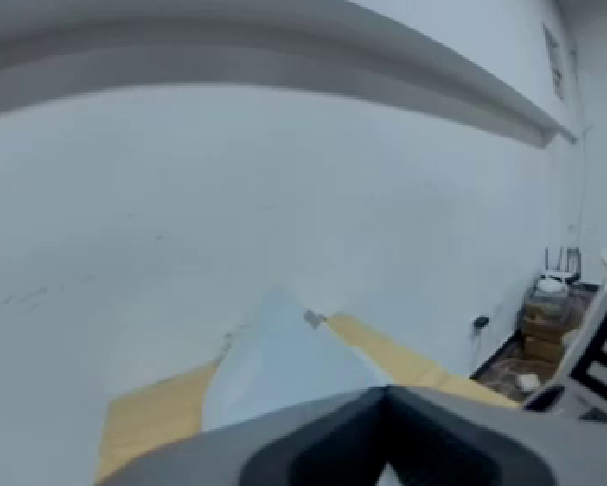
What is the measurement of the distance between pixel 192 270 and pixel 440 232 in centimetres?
84.0

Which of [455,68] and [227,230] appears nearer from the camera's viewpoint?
[227,230]

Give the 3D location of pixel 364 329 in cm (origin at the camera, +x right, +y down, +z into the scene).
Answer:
(14.5, 21.7, 61.6)

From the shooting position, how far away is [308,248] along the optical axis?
0.694 metres

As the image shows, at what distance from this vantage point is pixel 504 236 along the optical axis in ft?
3.800

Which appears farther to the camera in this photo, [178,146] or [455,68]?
[455,68]

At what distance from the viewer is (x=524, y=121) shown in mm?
1255

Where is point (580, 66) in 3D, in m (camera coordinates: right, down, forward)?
(2.420, -1.786, 1.321)

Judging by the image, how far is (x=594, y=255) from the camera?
4.996ft

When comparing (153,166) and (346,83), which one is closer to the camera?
(153,166)

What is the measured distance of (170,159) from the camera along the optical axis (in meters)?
0.552

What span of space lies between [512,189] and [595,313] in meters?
1.559

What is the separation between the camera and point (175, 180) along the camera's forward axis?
56.0cm

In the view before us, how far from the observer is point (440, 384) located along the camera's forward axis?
364 mm

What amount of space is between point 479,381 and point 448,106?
1.465 metres

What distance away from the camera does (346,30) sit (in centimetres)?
61.9

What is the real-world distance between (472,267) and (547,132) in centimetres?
156.2

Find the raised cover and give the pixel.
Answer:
(279, 365)
